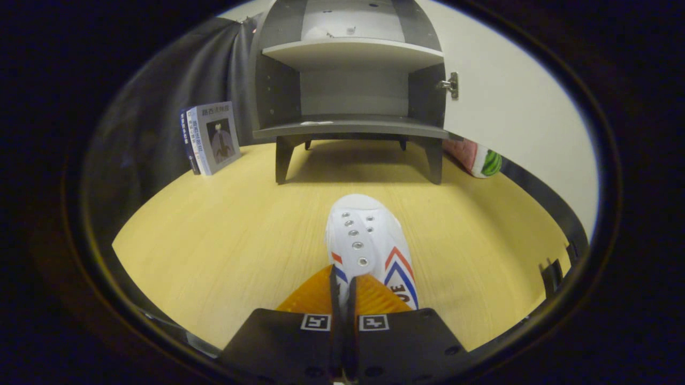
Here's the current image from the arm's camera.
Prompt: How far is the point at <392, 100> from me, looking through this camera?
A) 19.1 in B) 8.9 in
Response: A

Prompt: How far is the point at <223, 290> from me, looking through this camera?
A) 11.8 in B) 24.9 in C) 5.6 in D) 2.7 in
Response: C

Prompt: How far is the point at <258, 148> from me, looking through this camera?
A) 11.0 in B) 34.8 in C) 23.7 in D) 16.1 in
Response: C

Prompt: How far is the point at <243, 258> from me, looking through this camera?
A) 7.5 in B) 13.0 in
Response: A

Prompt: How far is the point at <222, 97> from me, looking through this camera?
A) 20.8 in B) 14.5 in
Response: A

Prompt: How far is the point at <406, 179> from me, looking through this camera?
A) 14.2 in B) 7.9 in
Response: A

